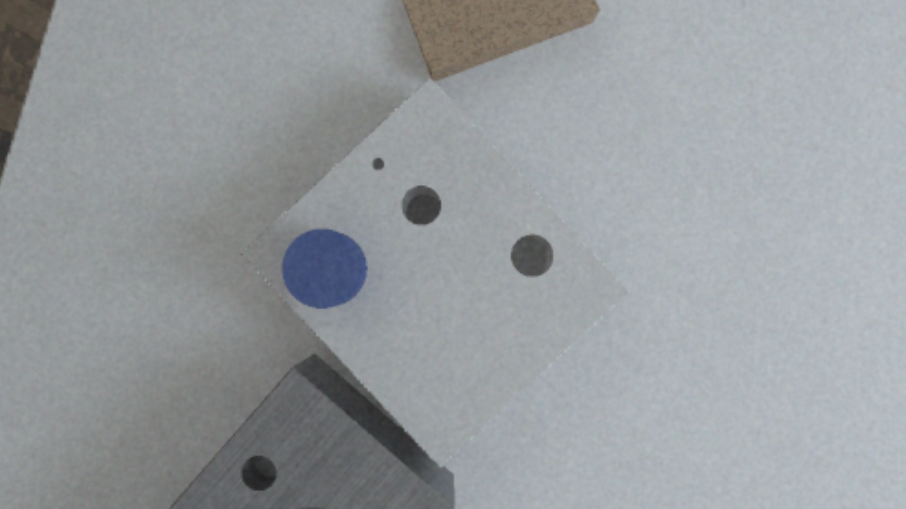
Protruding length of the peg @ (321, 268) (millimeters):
17
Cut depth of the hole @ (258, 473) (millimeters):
19
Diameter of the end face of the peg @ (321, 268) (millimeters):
27
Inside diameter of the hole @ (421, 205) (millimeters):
14
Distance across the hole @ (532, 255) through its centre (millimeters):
15
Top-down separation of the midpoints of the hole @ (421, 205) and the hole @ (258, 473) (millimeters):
108
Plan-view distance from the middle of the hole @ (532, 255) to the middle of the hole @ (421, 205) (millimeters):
44
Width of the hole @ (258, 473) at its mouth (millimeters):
12
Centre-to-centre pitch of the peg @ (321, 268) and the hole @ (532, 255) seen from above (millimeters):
73
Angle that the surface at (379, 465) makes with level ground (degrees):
0
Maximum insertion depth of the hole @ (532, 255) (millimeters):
19
